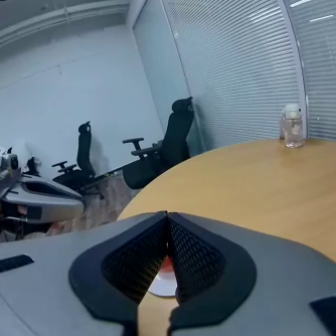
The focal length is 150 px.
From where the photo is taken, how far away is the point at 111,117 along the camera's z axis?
2.19 meters

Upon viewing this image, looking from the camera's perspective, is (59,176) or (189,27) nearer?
(189,27)

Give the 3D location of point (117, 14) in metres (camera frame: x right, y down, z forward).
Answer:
(-0.886, -2.513, 1.674)

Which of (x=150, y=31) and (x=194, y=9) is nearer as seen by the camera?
(x=194, y=9)

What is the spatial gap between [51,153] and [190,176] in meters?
2.40

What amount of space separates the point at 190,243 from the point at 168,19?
175.9 centimetres

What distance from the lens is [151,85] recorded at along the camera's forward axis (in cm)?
204.8

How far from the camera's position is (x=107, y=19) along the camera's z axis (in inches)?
65.41

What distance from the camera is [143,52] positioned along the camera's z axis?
180.7 cm

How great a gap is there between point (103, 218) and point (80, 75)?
2.05 meters

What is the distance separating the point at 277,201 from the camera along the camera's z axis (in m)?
0.36

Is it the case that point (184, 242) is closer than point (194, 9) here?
Yes

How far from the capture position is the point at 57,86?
179.5 centimetres

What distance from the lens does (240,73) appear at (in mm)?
810

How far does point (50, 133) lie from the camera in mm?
1967

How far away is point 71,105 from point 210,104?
2031 mm

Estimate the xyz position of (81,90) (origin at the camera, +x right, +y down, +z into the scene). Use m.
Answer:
(-1.331, -1.137, 1.929)
